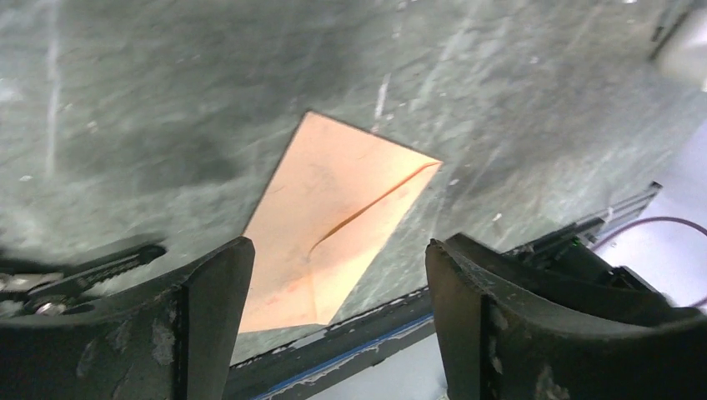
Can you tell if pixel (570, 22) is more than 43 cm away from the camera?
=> no
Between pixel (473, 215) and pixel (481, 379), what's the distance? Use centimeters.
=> 24.9 cm
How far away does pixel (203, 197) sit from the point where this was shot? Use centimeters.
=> 16.7 cm
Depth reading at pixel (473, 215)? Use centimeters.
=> 32.1 cm
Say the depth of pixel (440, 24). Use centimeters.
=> 17.6 cm
